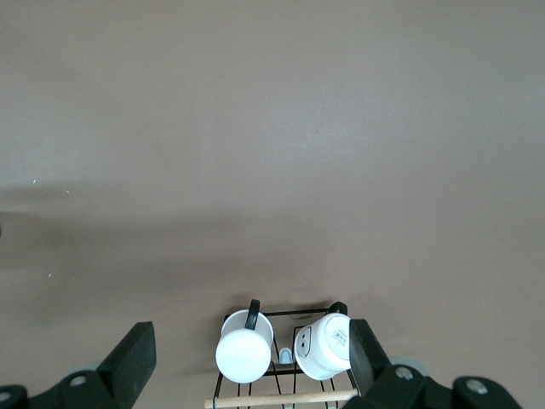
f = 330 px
Alignment to the cup @ (243, 351), two components please: lateral and vertical. Answer in cm. Answer in a sentence.

Adjust 3.6 cm left and 20.9 cm down.

Forward distance along the approach axis, fingertips to the cup @ (243, 351)? Answer in cm. Tell me briefly.

Looks like 33.0 cm.

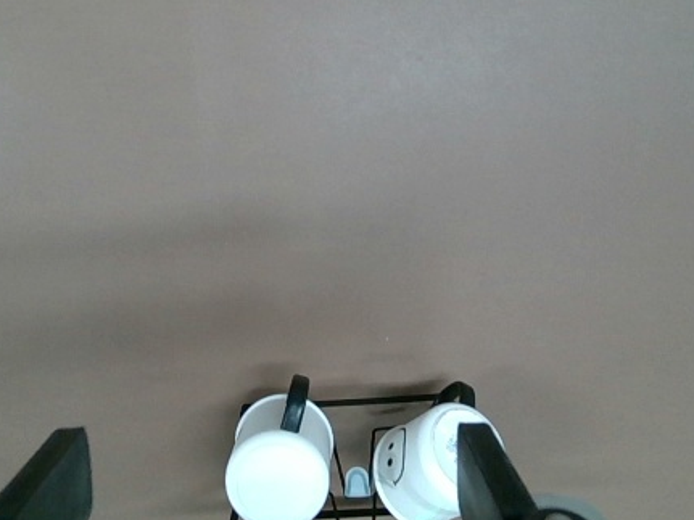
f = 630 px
Forward distance along the approach axis, fingertips to the cup @ (277, 467)? Answer in cm. Tell me briefly.

Looks like 33.3 cm.

